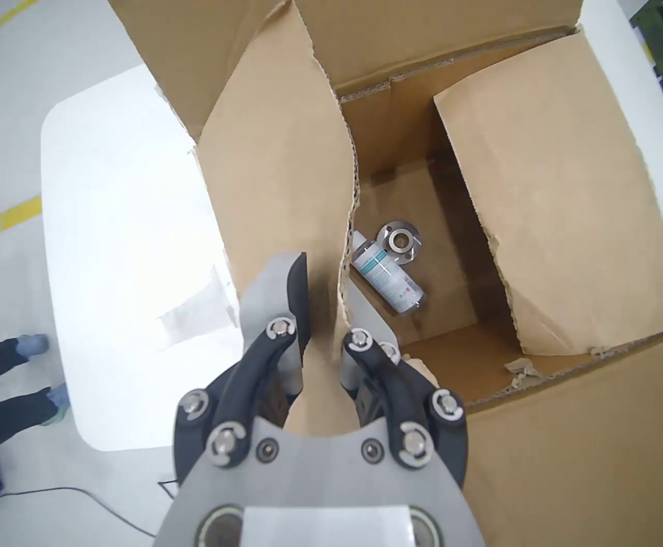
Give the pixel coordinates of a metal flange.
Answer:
[397, 242]

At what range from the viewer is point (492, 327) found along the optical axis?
0.275 metres

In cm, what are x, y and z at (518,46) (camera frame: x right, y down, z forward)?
(14.1, -16.5, 15.9)

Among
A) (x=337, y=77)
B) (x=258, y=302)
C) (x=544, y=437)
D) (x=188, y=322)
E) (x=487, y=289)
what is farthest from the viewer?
(x=188, y=322)

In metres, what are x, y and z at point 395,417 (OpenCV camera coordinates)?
(0.018, 0.036, 0.061)

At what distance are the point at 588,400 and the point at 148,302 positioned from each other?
47.5cm

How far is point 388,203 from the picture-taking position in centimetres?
32.2

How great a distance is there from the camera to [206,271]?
1.137 ft

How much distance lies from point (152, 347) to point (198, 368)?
0.079 metres

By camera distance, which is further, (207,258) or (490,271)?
(207,258)

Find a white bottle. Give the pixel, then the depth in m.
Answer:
(387, 274), 0.284 m

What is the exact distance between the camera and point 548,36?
0.152 metres

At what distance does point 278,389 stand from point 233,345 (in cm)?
28.1

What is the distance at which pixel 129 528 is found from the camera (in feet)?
3.170

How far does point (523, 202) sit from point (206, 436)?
225 mm

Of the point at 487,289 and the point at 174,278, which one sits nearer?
the point at 487,289

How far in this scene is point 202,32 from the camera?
14.0cm

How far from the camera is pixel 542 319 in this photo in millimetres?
167

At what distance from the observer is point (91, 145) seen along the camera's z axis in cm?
37.4
